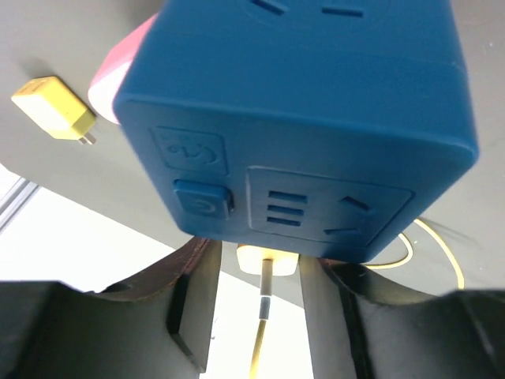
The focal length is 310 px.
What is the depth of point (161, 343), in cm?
6.5
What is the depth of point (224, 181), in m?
0.064
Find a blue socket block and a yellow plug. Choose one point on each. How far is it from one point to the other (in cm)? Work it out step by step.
Blue socket block: pixel (292, 125), depth ≈ 4.7 cm
Yellow plug: pixel (46, 100), depth ≈ 22.8 cm
Offset across the image ≈ 17.2 cm
Depth offset = 22.8 - 4.7 = 18.1 cm
Distance = √(offset across the image² + depth offset²) = √(17.2² + 18.1²) = 25.0 cm
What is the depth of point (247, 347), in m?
0.613
